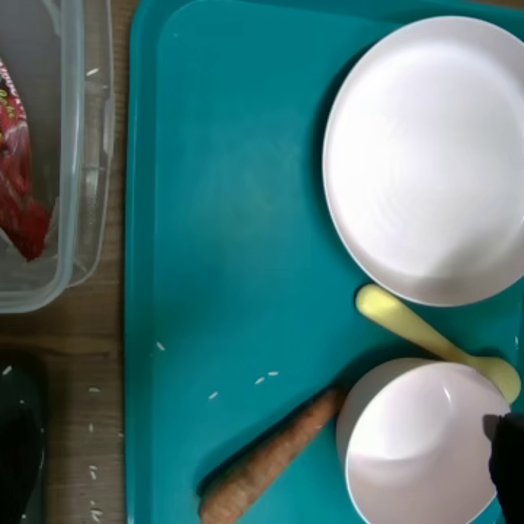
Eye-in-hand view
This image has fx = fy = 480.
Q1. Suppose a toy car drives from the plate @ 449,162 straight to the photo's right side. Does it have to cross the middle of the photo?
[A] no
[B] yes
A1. A

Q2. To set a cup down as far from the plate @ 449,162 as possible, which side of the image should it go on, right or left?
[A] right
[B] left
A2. B

